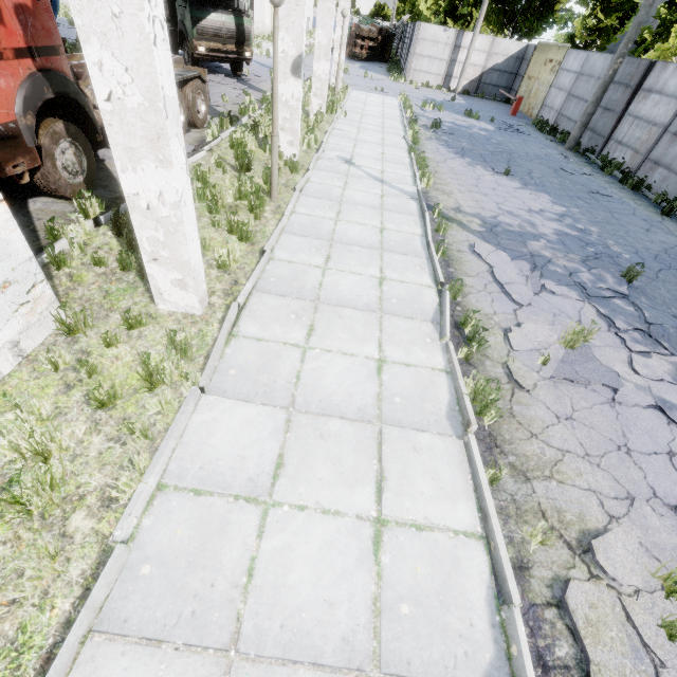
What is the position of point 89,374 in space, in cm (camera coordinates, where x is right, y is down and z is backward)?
(-268, 39, -364)

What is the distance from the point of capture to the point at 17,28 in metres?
4.74

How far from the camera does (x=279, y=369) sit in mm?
4148

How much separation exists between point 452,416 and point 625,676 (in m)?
2.32

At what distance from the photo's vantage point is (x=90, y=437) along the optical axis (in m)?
3.22

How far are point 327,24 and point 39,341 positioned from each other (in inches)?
562

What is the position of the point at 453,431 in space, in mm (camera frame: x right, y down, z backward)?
(1310, 1056, -3863)

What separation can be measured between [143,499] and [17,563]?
781 millimetres

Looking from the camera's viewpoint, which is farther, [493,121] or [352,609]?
[493,121]

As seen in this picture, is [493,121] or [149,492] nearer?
[149,492]

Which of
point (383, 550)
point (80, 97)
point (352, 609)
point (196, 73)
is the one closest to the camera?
point (352, 609)

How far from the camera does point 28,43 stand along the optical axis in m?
4.92

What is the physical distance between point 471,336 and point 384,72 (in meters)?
36.6

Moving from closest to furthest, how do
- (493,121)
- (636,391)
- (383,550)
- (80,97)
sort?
1. (383,550)
2. (636,391)
3. (80,97)
4. (493,121)

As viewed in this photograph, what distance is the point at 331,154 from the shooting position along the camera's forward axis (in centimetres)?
1069

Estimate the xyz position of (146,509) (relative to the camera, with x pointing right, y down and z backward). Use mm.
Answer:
(-1618, 1440, -2854)

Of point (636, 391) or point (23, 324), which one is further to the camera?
point (636, 391)

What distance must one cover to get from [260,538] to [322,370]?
1.95m

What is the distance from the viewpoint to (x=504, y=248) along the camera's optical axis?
7.59 meters

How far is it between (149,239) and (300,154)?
788cm

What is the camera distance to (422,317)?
5.31 m

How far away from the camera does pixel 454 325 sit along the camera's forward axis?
529 cm

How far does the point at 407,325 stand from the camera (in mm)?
5125
